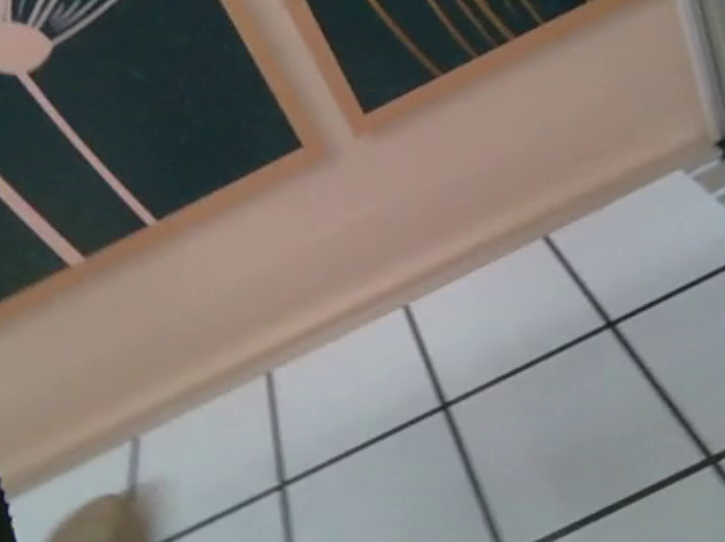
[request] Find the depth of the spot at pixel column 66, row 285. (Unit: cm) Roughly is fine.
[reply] 52 centimeters.
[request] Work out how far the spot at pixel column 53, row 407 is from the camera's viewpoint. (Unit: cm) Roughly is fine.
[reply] 56 centimeters.
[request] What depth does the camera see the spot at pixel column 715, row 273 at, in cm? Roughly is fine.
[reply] 43 centimeters.
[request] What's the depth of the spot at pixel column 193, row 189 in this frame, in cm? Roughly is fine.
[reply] 50 centimeters.
